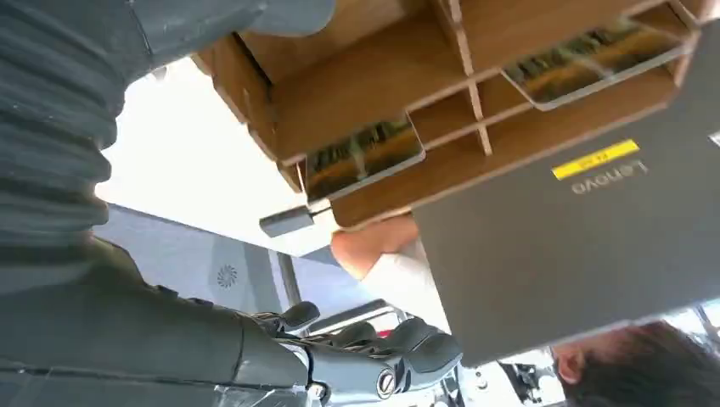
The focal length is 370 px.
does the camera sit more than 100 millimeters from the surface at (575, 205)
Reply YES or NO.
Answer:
YES
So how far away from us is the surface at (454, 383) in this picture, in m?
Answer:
1.845 meters
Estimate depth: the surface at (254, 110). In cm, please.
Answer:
17.8 centimeters
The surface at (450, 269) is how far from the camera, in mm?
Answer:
346 millimeters
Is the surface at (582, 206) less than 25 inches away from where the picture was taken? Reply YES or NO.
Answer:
YES
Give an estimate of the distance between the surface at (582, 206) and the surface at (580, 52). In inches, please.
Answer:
8.4 inches
